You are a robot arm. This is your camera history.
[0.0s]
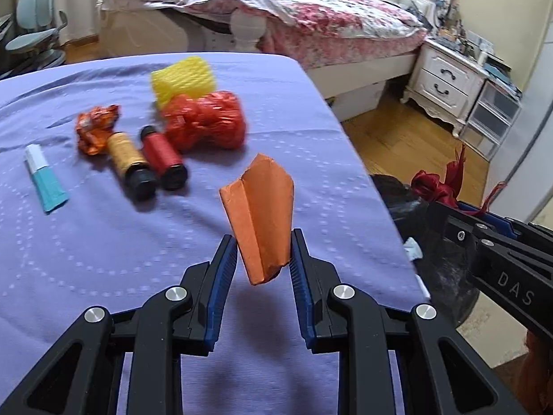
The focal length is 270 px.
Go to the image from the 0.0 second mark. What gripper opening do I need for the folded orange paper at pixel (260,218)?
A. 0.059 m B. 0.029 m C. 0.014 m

B.

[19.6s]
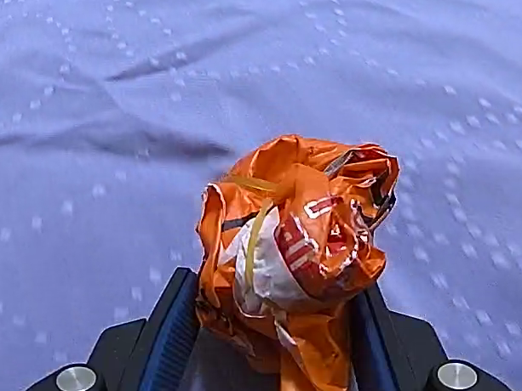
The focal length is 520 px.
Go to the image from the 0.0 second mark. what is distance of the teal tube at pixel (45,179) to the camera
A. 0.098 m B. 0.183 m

B.

